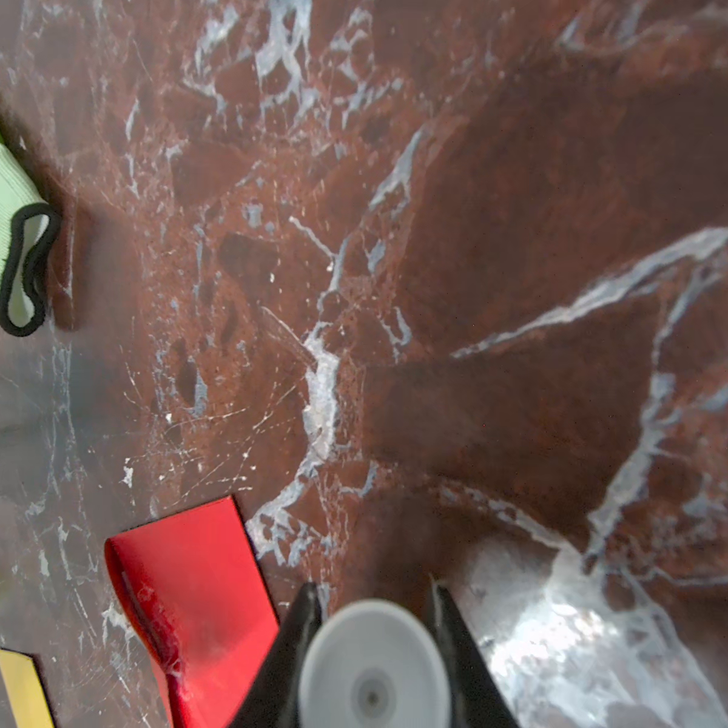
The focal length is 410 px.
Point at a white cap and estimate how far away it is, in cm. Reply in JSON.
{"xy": [373, 680], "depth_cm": 6.8}
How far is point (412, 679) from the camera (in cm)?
6.7
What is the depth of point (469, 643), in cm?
7.2
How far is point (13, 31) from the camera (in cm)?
19.6
